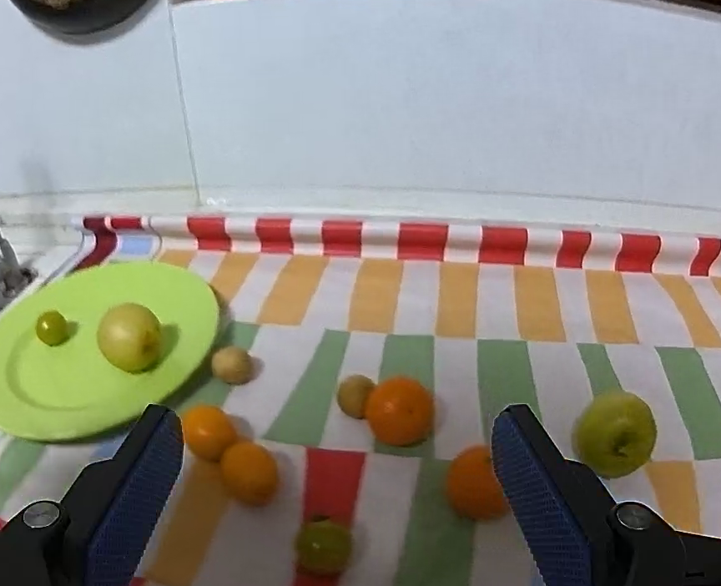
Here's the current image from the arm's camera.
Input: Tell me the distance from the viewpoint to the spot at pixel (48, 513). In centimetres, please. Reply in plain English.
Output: Somewhere near 7.0 cm.
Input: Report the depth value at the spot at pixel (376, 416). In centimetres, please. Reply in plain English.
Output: About 29.3 cm from the camera.
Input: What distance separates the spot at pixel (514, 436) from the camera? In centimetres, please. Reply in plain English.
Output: 10.5 cm or so.
